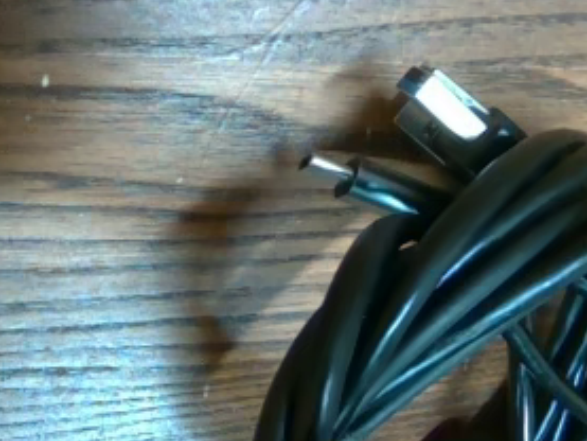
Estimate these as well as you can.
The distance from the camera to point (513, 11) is 12.5 centimetres.
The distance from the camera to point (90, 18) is 10.4 centimetres.
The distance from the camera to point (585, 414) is 13.5 centimetres.
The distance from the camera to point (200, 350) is 13.0 centimetres.
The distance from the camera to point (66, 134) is 10.8 centimetres.
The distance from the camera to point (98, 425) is 12.9 centimetres.
